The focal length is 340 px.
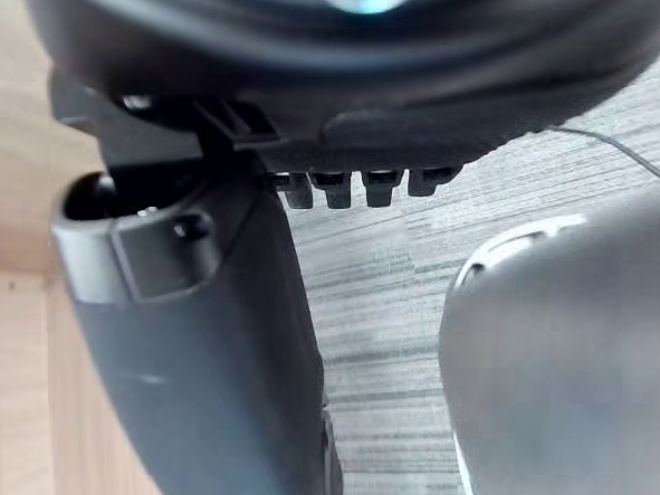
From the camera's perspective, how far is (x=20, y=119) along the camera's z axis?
1.290 ft

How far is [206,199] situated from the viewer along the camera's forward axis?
48 mm

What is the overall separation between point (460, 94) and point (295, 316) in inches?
1.92

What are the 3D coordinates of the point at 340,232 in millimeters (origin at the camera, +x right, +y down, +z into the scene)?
(22, -29, 678)

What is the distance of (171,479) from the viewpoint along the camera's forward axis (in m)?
0.065

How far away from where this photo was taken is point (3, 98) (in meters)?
0.363

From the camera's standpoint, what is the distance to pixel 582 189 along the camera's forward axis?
51.6 centimetres

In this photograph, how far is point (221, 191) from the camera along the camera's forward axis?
0.166 ft

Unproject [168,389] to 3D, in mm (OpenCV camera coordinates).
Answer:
(-25, 22, 54)

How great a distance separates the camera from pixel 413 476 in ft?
1.873

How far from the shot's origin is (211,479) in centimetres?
6.3

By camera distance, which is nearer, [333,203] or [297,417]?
[297,417]

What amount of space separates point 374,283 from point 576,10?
608 millimetres

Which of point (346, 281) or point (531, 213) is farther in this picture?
point (346, 281)

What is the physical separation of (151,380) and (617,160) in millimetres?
669

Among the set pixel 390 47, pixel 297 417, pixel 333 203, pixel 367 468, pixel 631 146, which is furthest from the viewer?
pixel 367 468

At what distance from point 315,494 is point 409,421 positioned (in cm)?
58.1

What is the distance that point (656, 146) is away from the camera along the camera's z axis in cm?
48.2

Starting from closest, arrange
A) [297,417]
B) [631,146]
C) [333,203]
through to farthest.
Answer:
[297,417] < [333,203] < [631,146]

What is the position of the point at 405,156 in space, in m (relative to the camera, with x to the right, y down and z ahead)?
(0.016, -0.018, 0.068)

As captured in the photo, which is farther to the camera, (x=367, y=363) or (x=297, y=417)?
(x=367, y=363)

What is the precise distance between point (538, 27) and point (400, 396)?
634 mm

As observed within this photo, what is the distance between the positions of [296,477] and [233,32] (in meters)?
0.078
